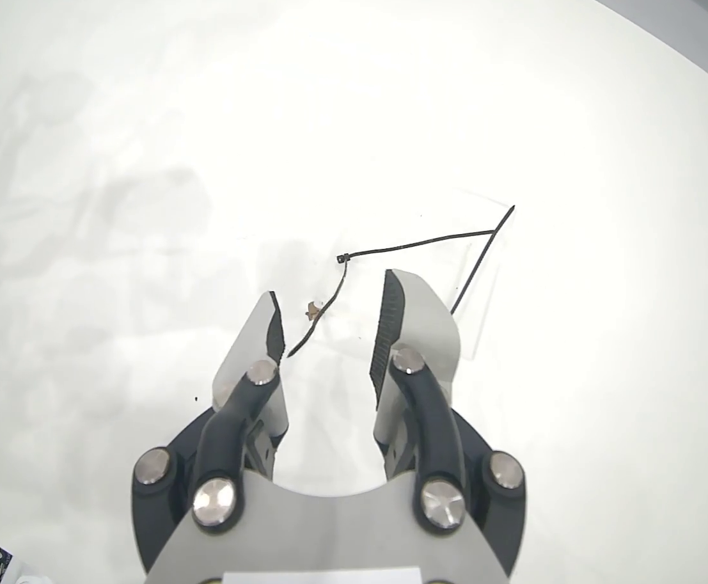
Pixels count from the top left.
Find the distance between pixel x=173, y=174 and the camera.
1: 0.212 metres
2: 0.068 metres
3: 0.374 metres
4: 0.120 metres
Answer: 1: 0.212 metres
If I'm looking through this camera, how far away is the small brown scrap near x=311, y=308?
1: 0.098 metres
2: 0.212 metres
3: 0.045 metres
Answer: 2: 0.212 metres
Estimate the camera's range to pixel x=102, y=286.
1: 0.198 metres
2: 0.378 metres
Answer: 1: 0.198 metres
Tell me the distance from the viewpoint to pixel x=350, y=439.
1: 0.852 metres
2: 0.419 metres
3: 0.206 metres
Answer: 3: 0.206 metres
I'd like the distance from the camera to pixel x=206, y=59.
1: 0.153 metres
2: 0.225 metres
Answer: 2: 0.225 metres
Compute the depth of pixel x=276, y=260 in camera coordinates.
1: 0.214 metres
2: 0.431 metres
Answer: 1: 0.214 metres
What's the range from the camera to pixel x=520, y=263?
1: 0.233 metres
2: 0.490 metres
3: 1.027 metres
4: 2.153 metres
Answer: 1: 0.233 metres
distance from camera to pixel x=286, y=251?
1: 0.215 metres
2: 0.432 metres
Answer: 1: 0.215 metres
